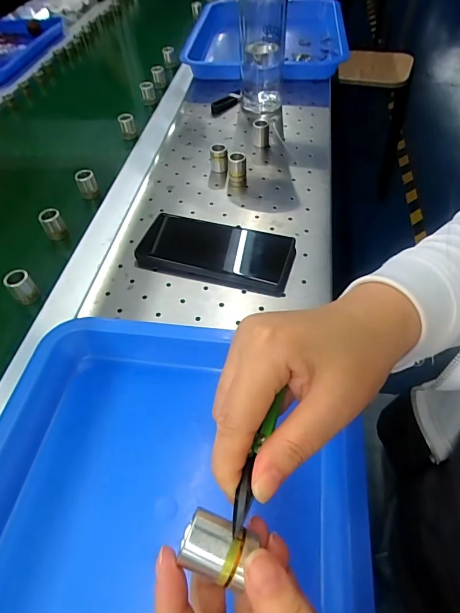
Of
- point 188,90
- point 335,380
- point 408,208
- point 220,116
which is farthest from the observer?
point 408,208

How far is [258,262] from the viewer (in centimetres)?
39.8

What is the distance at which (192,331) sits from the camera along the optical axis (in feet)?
1.07

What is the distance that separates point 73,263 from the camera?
42.0 cm

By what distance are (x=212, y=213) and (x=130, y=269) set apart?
0.400 ft

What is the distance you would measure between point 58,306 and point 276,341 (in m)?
0.29

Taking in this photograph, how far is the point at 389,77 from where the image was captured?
4.506ft

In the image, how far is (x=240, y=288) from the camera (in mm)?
396

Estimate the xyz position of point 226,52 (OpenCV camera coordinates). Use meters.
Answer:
(-0.007, -0.590, 0.906)

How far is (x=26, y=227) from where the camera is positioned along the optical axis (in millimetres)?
492

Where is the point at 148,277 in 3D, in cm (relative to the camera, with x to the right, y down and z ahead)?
(-8.6, -3.1, 41.2)

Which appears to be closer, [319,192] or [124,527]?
[124,527]

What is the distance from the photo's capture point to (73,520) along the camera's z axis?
0.27 meters

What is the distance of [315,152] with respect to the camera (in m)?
0.54

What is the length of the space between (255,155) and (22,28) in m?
0.76

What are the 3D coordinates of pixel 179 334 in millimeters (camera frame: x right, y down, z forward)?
(-42, 24, 326)

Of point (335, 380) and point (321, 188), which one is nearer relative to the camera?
point (335, 380)

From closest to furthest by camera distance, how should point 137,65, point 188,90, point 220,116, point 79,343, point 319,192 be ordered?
point 79,343, point 319,192, point 220,116, point 188,90, point 137,65

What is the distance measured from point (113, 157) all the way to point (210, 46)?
0.49m

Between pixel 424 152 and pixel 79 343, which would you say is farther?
pixel 424 152

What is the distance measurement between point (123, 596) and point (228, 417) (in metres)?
0.17

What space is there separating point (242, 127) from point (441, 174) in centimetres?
147.5

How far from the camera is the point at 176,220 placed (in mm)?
446
